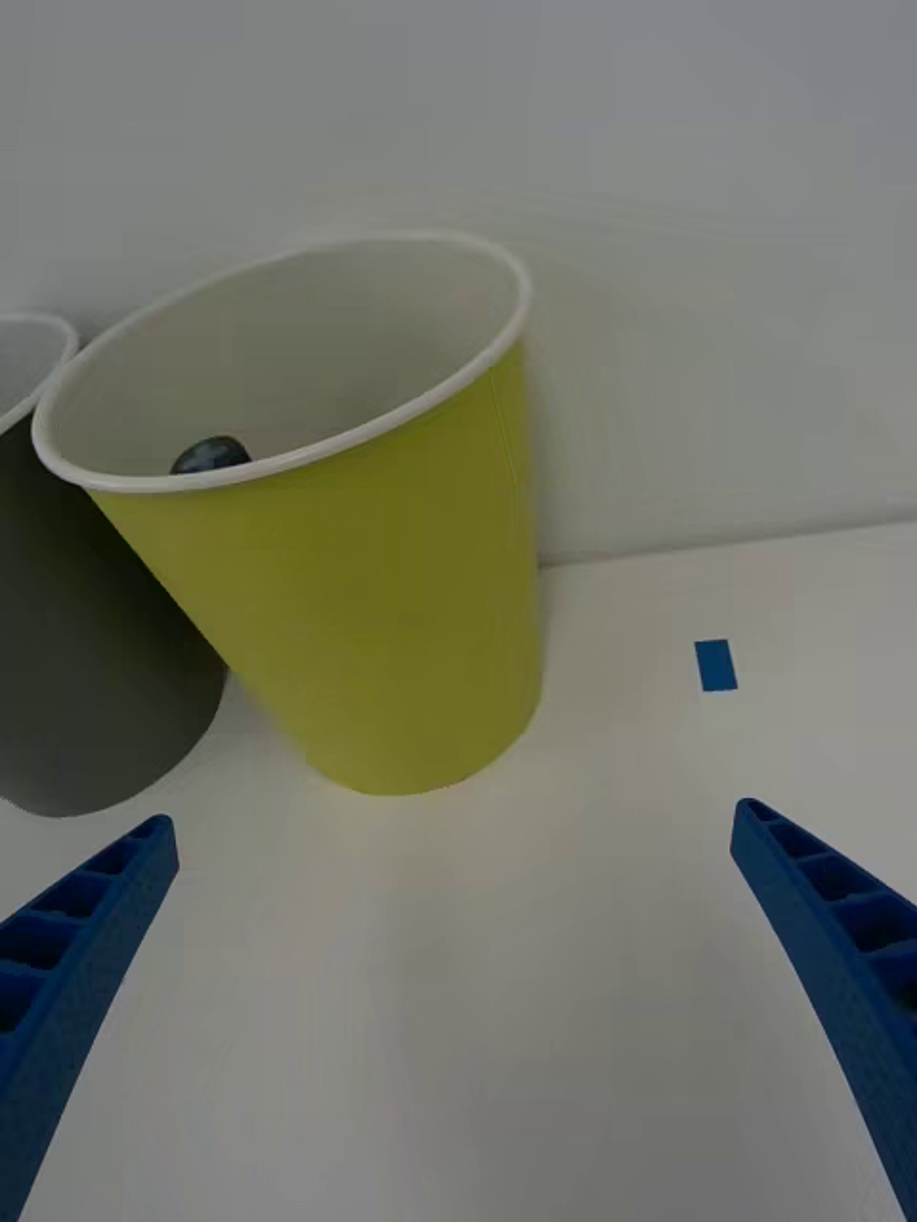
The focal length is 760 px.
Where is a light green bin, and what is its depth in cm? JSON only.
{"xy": [363, 571], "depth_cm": 28.1}
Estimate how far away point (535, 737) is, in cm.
42.2
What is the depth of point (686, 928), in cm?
33.2
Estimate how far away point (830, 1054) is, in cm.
28.7
